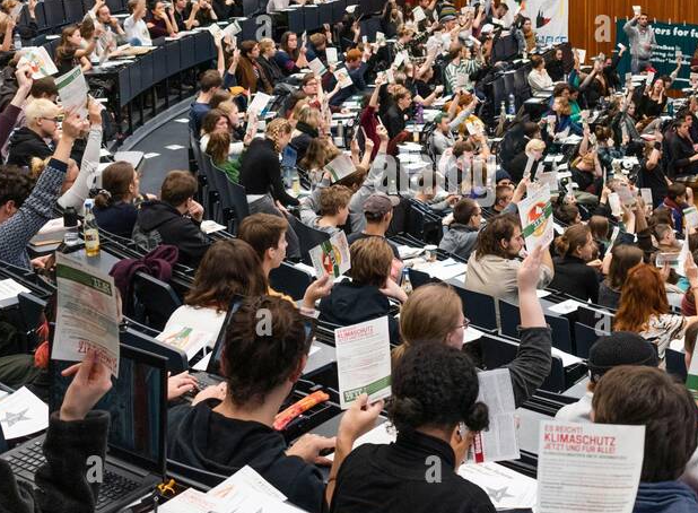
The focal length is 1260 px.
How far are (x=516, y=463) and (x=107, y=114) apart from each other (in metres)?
8.56

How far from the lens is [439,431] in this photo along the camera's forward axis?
3.36 meters

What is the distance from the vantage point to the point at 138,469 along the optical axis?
12.1ft

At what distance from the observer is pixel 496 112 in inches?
611

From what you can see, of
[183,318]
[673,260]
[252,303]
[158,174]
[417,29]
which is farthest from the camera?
[417,29]

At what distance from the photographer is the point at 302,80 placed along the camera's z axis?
532 inches

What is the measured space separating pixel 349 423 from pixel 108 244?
356cm

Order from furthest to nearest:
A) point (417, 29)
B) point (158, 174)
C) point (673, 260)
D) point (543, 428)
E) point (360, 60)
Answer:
point (417, 29) > point (360, 60) > point (158, 174) > point (673, 260) > point (543, 428)

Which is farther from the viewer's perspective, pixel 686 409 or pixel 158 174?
pixel 158 174

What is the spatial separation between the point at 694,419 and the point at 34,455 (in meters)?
1.89

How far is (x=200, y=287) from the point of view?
516 cm

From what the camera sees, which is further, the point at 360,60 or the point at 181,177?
the point at 360,60

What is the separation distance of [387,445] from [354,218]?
5557 mm

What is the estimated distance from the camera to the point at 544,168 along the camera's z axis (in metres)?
13.0

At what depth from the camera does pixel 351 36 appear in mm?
17180

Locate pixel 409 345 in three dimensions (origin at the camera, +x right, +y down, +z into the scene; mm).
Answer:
(181, 263, 3759)

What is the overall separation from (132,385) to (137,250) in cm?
317

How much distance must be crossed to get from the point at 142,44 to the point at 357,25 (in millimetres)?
4128

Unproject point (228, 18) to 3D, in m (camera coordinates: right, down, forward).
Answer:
(-1.65, -3.28, 17.51)

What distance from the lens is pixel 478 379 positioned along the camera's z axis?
3.65 metres

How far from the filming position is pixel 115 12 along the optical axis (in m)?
16.3

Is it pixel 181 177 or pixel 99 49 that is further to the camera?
pixel 99 49

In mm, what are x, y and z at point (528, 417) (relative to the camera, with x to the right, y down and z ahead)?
(639, 575, 4492)
